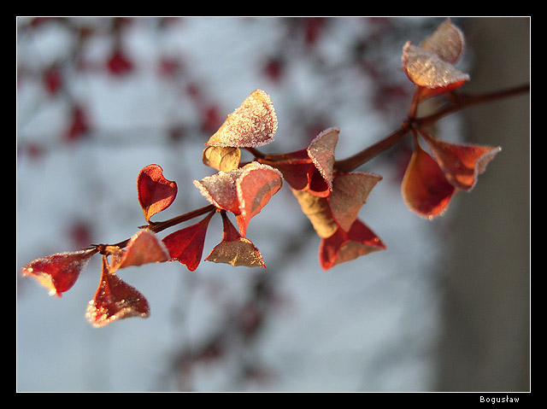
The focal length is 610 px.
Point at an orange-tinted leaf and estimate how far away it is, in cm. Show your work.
Location: (461, 160)
Endpoints: (421, 134), (485, 169)
Apparent size = √((485 - 421)² + (169 - 134)²) = 73 px
True size ≈ 1.6 cm
Distance from the camera = focal length × true size / apparent size = 610 × 1.6 / 73 = 13.4 cm
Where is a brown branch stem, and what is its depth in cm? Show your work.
Location: (360, 155)
Endpoints: (97, 248), (527, 84)
Apparent size = √((527 - 97)² + (248 - 84)²) = 460 px
True size ≈ 10.2 cm
Distance from the camera = focal length × true size / apparent size = 610 × 10.2 / 460 = 13.5 cm
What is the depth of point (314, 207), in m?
0.129
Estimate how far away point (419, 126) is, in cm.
13.8
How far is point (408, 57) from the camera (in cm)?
12.6
